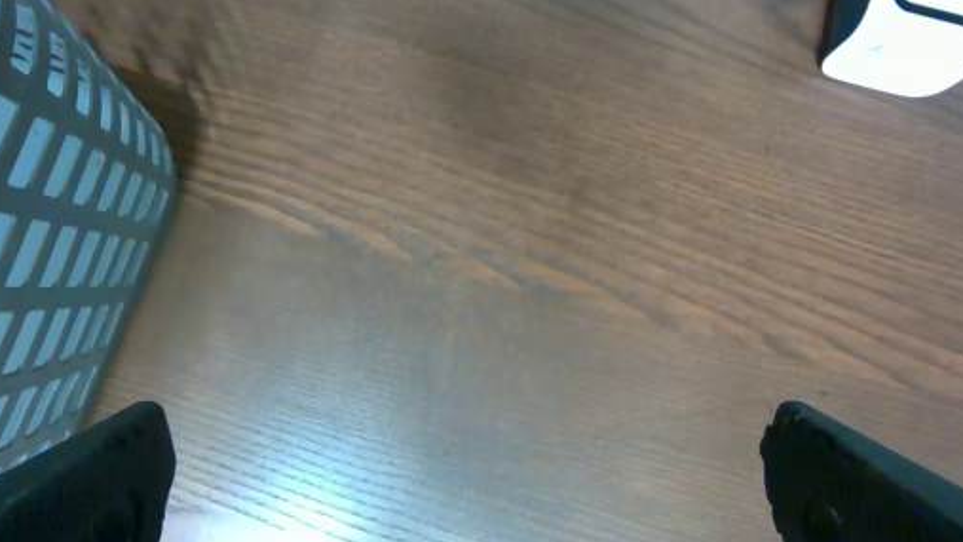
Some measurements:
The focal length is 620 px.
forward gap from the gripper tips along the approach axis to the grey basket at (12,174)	12 cm
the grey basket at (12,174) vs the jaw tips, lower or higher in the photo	higher
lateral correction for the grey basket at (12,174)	15 cm left
